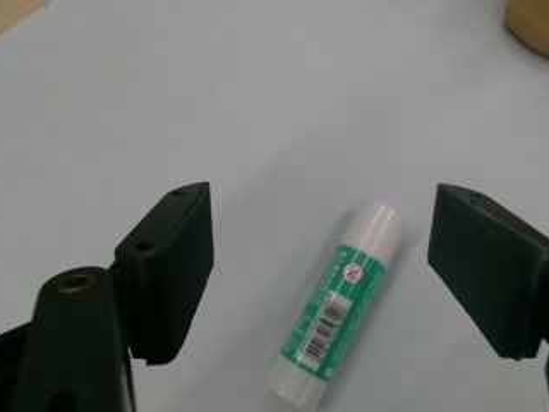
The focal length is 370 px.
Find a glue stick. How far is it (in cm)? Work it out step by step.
Pixel: (325, 327)
Opposite edges: (314, 292), (360, 315)
Size in the image = √((360 - 314)² + (315 - 292)²) = 51 px
Physical size ≈ 2.3 cm
Distance = focal length × physical size / size in the image = 370 × 2.3 / 51 = 16.7 cm
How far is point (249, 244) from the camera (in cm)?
20.4
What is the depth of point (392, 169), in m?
0.210
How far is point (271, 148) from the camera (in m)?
0.223
